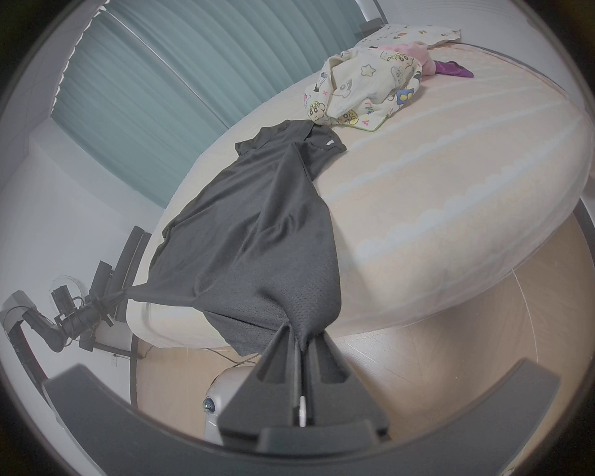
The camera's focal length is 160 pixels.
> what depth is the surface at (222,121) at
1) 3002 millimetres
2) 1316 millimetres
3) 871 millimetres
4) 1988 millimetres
2
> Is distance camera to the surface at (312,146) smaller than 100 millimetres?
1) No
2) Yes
1
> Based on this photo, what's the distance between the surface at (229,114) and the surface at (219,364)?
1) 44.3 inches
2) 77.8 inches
2
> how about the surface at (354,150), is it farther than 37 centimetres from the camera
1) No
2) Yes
1
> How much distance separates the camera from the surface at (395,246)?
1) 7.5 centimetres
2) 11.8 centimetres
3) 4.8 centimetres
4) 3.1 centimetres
2
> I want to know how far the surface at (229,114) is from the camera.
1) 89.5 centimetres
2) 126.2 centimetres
2
